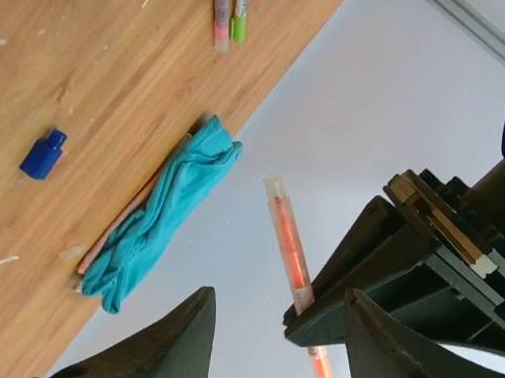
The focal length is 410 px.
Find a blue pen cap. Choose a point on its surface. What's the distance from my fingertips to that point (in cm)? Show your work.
Where the fingertips would meet: pixel (265, 294), depth ~ 14.9 cm
Blue pen cap: pixel (44, 155), depth ~ 24.9 cm
Ahead = object depth - fingertip depth = 24.9 - 14.9 = 10.0 cm
Right of the fingertips ~ -14.2 cm
Down from the fingertips ~ -7.3 cm
Total distance = sqrt(ahead**2 + right**2 + down**2) = sqrt(10.0**2 + (-14.2)**2 + (-7.3)**2) = 18.8 cm
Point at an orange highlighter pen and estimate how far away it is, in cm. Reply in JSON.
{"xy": [277, 197], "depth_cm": 17.1}
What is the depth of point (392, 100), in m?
0.800
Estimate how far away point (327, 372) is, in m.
0.221
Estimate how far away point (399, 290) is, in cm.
18.0
